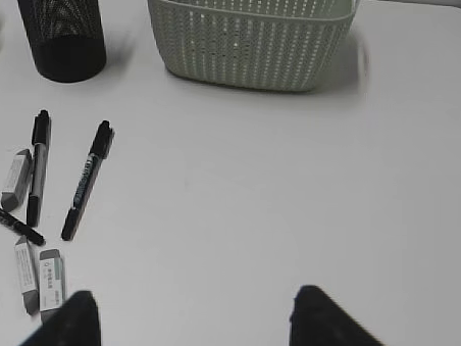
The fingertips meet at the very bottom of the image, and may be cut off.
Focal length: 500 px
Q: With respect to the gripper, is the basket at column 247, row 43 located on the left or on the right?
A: right
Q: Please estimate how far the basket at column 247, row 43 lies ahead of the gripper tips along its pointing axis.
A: 38.2 centimetres
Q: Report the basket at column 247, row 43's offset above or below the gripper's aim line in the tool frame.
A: 3.4 centimetres up
